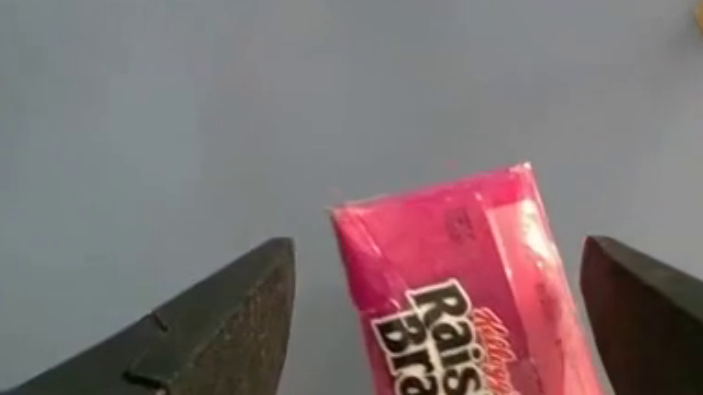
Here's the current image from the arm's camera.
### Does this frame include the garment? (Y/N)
N

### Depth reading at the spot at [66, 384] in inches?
Approximately 2.4 inches.

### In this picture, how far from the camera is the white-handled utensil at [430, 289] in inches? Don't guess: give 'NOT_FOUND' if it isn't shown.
NOT_FOUND

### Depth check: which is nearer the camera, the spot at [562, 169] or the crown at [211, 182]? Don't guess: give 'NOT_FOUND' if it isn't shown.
NOT_FOUND

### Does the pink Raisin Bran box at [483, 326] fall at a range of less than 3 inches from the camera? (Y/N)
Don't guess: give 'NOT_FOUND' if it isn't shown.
N

